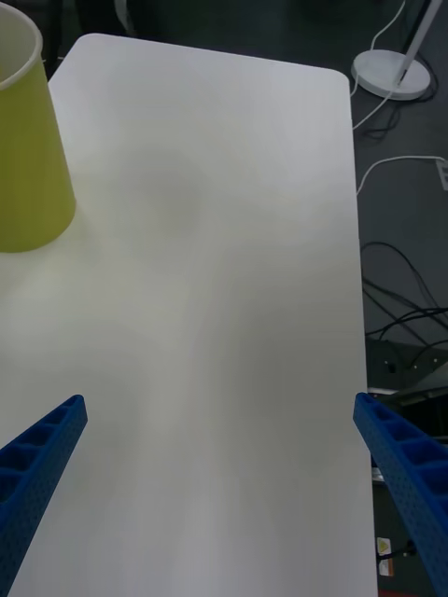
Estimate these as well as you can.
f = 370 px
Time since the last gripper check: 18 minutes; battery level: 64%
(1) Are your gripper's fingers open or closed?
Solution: They are open, with a wide gap between them.
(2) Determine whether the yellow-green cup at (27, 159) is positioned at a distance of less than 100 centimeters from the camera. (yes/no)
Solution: Yes
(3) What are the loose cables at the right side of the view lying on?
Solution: The dark floor
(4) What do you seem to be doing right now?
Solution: I seem to be holding my open gripper over a white table, perhaps about to pick something up or having just put it down.
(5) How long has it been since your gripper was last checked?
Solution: 18 minutes
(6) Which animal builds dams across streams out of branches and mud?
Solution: Beavers build dams out of branches and mud.
